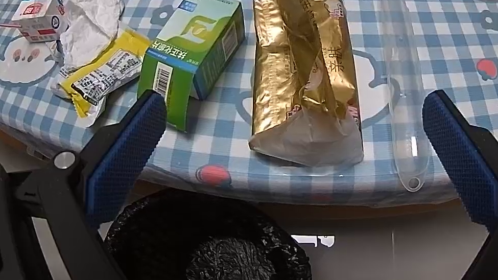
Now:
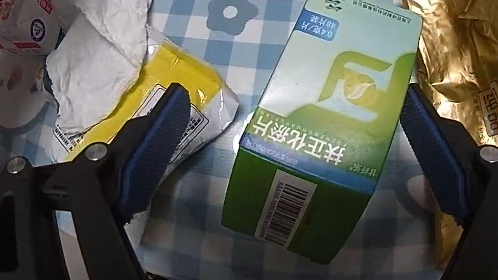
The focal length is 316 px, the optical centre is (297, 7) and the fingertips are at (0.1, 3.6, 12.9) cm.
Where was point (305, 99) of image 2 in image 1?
[175, 34]
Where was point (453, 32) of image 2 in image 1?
[279, 18]
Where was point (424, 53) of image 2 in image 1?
[259, 28]
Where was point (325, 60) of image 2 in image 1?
[187, 19]
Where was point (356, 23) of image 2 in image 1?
[205, 4]
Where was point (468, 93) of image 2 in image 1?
[282, 50]
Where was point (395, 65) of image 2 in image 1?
[218, 21]
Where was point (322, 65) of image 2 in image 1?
[185, 21]
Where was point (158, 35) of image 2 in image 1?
[124, 25]
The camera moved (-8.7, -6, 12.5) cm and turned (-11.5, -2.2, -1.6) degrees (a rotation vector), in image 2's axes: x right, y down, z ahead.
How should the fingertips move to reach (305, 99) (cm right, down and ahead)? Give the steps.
Same point in image 1: (175, 34)
Lens distortion: small
Without the rotation = (175, 34) rotated by (11.5, 2.2, 1.6) degrees = (188, -33)
Shift in y = -33 - 99 = -132 px
Pixels from centre = -33 - 7 = -40 px
Depth = (focal length × move down - pixels from centre × move ahead) / shift = (316 × (-6) - (-40) × 12.5) / (-132) = (-1896 - (-500)) / (-132) = -1396 / (-132) = 10.6 cm
Right of the camera = (x - centre x) × depth / focal length = (305 - 297) × 10.6 / 316 = 0.3 cm
Down from the camera = (y - centre y) × depth / focal length = (99 - 7) × 10.6 / 316 = 3.1 cm
Offset = (right, down, depth) - fingertips = (0.3, 3.1, 10.6) - (0.1, 3.6, 12.9) = (0.2, -0.5, -2.3) cm
Between the fingers? maybe
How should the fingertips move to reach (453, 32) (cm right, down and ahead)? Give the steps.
Same point in image 1: (279, 18)
Lens distortion: too large to triangulate
Depth ≈ 15.2 cm
Right of the camera ≈ 8.2 cm
Down from the camera ≈ 1.4 cm
Offset = (right, down, depth) - fingertips = (8.2, 1.4, 15.2) - (0.1, 3.6, 12.9) = (8.1, -2.2, 2.3) cm
Between the fingers? no
